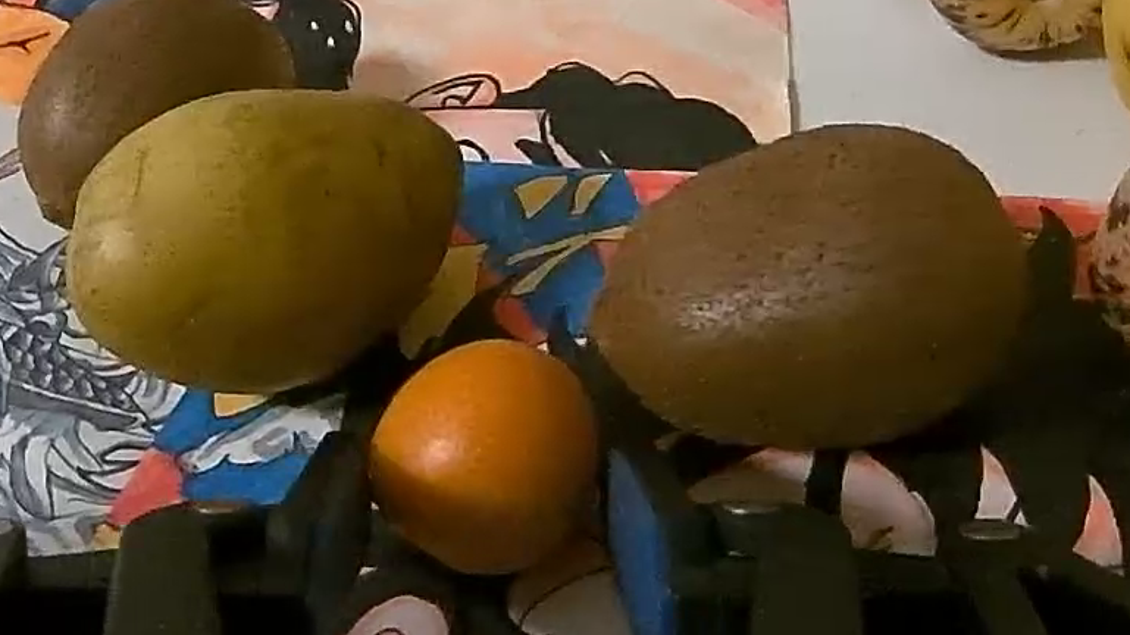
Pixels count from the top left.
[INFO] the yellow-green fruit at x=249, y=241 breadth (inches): 2.6
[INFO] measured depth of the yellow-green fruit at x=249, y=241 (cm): 17.3
